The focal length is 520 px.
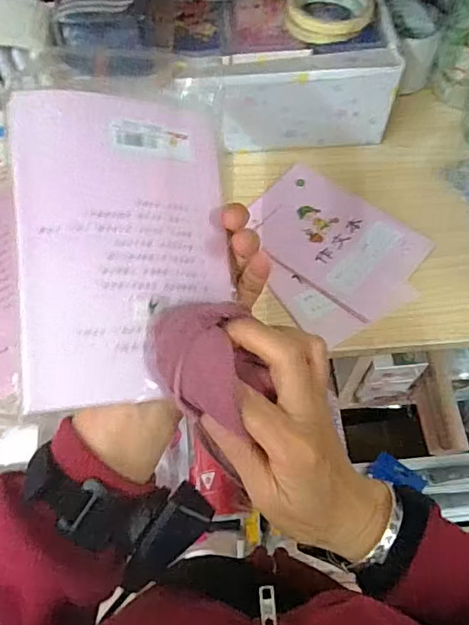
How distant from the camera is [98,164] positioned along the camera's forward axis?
301 mm

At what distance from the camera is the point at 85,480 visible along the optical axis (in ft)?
0.97

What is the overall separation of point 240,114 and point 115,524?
1.481 ft

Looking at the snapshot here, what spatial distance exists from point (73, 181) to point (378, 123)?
1.462 ft

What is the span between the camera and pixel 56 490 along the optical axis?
0.975ft

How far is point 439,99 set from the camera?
0.68 m

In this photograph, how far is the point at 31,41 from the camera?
538 mm

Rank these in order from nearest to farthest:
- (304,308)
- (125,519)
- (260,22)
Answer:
(125,519)
(304,308)
(260,22)

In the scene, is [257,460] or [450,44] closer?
[257,460]

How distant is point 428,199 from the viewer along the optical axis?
617mm

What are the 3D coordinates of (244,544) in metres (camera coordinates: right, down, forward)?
(0.008, 0.188, 0.420)

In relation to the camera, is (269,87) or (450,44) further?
(450,44)

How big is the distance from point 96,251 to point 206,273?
0.223 ft

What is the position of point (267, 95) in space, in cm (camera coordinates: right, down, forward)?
(3.5, -23.4, 56.6)

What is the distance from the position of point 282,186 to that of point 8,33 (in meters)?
0.32

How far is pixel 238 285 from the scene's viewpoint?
34.3cm

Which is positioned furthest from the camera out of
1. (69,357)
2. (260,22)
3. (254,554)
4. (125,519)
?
(260,22)

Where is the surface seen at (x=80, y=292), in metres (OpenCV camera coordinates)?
(-0.082, -0.011, 0.279)

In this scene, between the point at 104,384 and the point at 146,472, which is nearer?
the point at 104,384

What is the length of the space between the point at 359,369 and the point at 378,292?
0.21m

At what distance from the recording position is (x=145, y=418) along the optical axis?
30.5 cm

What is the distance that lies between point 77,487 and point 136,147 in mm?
203

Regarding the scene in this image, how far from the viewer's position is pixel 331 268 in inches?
21.72
